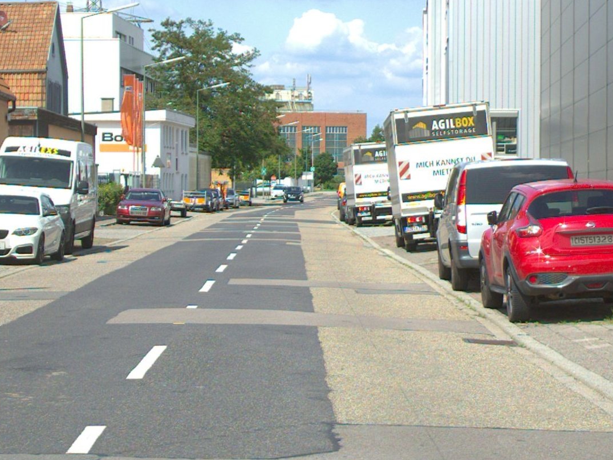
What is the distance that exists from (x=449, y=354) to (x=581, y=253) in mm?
4003

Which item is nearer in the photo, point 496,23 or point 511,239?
point 511,239

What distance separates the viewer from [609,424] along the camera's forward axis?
41.8 ft

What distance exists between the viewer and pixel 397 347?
60.4 feet

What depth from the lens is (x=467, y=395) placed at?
46.4 ft

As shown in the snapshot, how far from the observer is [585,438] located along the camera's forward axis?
11.9 metres

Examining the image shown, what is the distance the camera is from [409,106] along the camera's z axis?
44364 mm

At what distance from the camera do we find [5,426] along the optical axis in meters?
12.0

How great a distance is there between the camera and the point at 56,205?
38218mm

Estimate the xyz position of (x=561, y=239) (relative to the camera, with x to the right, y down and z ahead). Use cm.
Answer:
(281, 10, 2152)

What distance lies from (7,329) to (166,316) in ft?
6.85

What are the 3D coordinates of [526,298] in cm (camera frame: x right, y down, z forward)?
(249, 77, 2214)

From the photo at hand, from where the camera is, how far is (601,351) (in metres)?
18.1

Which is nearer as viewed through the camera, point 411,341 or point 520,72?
point 411,341

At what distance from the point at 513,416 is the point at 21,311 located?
35.1 feet

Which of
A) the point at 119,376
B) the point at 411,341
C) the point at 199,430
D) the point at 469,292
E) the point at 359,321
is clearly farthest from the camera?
the point at 469,292

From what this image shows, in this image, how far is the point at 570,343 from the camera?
19.1 meters

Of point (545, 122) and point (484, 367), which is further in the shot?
point (545, 122)

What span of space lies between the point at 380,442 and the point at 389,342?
7.48 metres

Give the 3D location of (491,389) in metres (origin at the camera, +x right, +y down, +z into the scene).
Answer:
(1.39, 1.19, 14.67)

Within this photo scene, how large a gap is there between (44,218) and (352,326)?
17261mm

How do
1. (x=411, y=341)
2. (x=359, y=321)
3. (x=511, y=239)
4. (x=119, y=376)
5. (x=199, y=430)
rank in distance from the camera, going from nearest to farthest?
1. (x=199, y=430)
2. (x=119, y=376)
3. (x=411, y=341)
4. (x=359, y=321)
5. (x=511, y=239)

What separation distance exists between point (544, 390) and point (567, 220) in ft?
23.0
